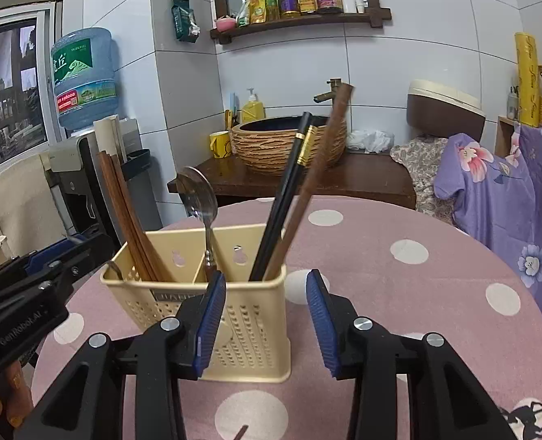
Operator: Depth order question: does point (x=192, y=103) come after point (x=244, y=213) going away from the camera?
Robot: yep
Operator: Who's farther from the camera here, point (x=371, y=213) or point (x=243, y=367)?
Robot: point (x=371, y=213)
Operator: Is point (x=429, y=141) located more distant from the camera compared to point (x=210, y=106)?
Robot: nope
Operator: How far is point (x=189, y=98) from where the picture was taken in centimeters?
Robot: 87.1 cm
